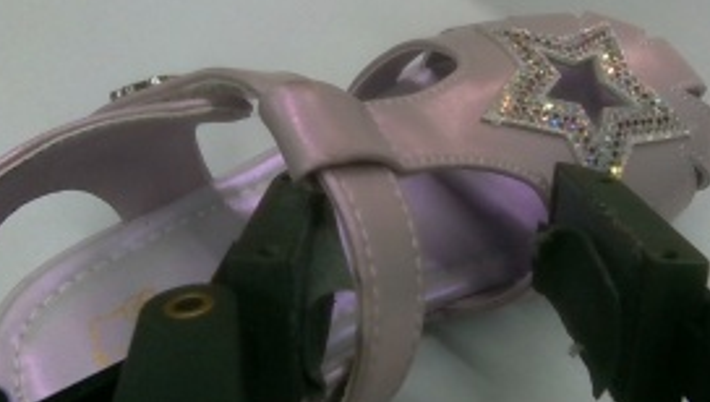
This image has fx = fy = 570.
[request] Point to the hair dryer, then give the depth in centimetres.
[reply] I can't spot any hair dryer.
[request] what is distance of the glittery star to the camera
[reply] 11.0 centimetres
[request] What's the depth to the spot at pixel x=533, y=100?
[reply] 10.1 centimetres
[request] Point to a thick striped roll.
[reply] I don't see any thick striped roll in this image.
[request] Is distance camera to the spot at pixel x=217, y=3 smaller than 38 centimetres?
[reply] yes
